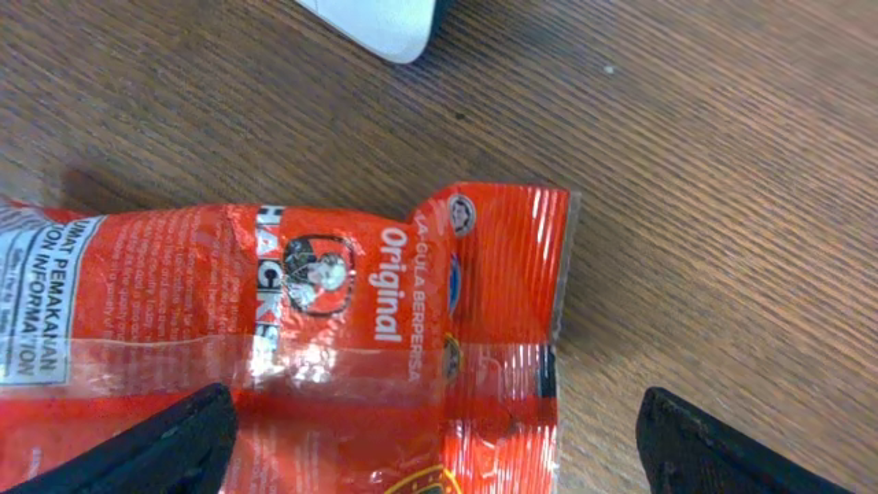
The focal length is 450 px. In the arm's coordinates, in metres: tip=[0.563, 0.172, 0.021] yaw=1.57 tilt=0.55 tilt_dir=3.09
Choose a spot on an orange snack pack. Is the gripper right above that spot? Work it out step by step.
Orange snack pack: at (371, 321)
Going straight down, the gripper lands at: (433, 405)
Offset right in the picture ≈ -0.014 m
Offset up in the picture ≈ 0.018 m
Picture right, in the arm's axes = (cos(yaw), sin(yaw)) = (cos(1.57), sin(1.57)) = (0.001, 1.000)
Picture up, in the arm's axes = (-sin(yaw), cos(yaw)) = (-1.000, 0.001)
Move = offset right · picture right + offset up · picture up = -0.014 · (0.001, 1.000) + 0.018 · (-1.000, 0.001) = (-0.018, -0.014) m
New position = tip + move = (0.563, 0.172) + (-0.018, -0.014) = (0.545, 0.158) m
Length of the move = √((-0.018)² + (-0.014)²) = 0.023 m
Lined up (within 0.02 m)? 0.023 ≥ 0.02, so no
